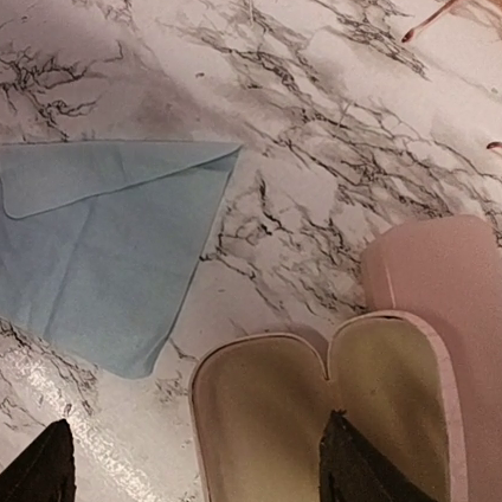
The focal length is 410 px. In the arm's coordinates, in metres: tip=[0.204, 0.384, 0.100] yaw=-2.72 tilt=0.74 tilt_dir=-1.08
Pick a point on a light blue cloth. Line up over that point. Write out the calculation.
Light blue cloth: at (82, 239)
Going straight down, the gripper lands at: (206, 409)
Gap right in the picture ≈ -0.063 m
Gap up in the picture ≈ 0.080 m
Picture right, in the arm's axes = (cos(yaw), sin(yaw)) = (cos(-2.72), sin(-2.72)) = (-0.912, -0.409)
Picture up, in the arm's axes = (-sin(yaw), cos(yaw)) = (0.409, -0.912)
Move = gap right · picture right + gap up · picture up = -0.063 · (-0.912, -0.409) + 0.080 · (0.409, -0.912) = (0.090, -0.047) m
Target = tip + move = (0.204, 0.384) + (0.090, -0.047) = (0.294, 0.337) m
Distance to move = √(0.090² + (-0.047)²) = 0.102 m
Lined up to begin with (within 0.02 m)? 0.102 ≥ 0.02, so no
